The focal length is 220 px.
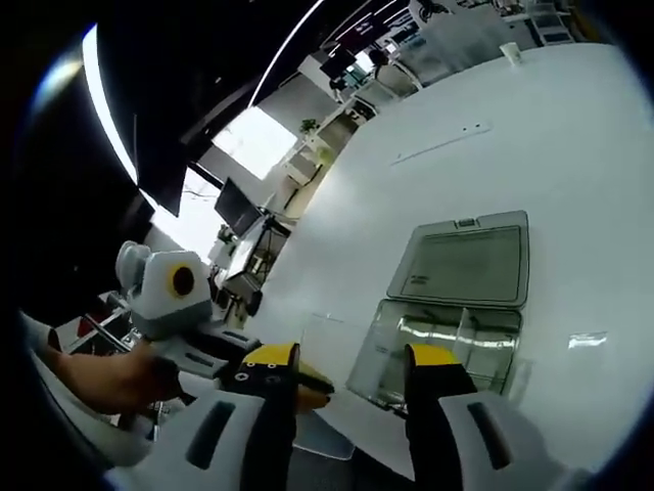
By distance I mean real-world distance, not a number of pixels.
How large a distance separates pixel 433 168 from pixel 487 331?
33.4 cm

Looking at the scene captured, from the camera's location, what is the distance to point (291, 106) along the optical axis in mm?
4398

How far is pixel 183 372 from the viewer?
9.2 cm

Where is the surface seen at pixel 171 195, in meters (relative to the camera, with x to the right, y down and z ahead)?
(-0.826, -0.257, 0.767)

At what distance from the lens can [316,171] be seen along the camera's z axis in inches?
173.37

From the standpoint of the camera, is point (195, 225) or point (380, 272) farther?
point (195, 225)

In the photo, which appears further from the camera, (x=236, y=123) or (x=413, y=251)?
(x=236, y=123)

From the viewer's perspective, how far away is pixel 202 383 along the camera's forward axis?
0.302 ft

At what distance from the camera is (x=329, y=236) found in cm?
57.2

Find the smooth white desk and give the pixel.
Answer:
(531, 123)

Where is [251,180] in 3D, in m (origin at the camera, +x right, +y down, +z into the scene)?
(-1.970, -1.483, 4.189)

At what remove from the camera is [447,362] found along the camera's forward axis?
0.077 metres

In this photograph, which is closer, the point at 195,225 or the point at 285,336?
the point at 285,336

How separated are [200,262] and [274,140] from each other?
508.1cm

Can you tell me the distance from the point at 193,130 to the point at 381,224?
14.408 feet

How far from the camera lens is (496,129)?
0.297 metres

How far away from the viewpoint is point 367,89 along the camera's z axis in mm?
1661

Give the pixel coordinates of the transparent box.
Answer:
(445, 343)

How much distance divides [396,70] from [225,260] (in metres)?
2.867
